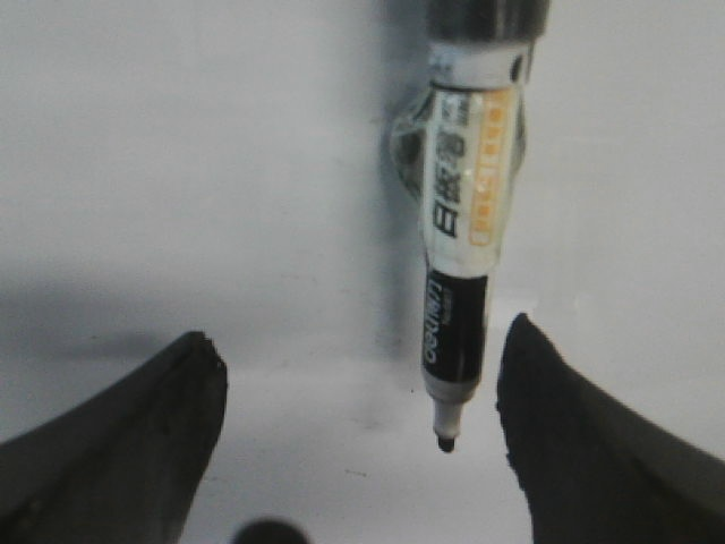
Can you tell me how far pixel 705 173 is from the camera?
124 mm

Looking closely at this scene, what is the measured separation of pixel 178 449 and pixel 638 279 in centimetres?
11.3

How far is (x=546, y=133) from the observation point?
11.7cm

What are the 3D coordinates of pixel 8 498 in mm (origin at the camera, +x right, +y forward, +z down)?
(-39, 62, 28)

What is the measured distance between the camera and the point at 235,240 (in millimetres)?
132

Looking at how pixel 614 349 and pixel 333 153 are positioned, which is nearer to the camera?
pixel 333 153

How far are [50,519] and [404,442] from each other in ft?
0.418

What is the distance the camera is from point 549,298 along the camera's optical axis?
0.143 metres

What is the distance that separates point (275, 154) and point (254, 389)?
0.245 ft

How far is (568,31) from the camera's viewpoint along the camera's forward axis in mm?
106

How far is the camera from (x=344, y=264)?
0.447 ft

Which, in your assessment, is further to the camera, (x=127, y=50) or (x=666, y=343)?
(x=666, y=343)

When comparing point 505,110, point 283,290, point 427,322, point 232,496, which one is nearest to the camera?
point 505,110

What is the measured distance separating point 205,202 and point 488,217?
0.064m

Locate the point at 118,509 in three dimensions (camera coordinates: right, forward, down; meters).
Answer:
(-0.034, 0.078, 0.037)

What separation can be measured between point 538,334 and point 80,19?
10.4 cm

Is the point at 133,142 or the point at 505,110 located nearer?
the point at 505,110

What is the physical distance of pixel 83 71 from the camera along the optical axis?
10.8 centimetres

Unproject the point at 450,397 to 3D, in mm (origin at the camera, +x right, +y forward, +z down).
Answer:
(19, 121, 33)

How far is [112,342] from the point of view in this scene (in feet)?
0.488

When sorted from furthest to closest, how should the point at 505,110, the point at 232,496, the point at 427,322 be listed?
the point at 232,496, the point at 427,322, the point at 505,110

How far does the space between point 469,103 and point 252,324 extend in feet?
0.284

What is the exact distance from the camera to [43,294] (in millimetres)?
138
